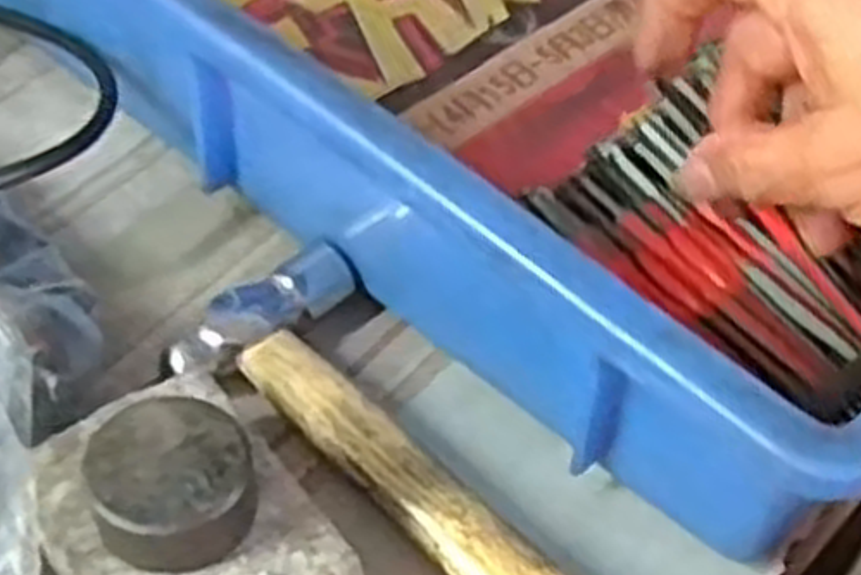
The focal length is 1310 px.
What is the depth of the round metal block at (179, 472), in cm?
30.8
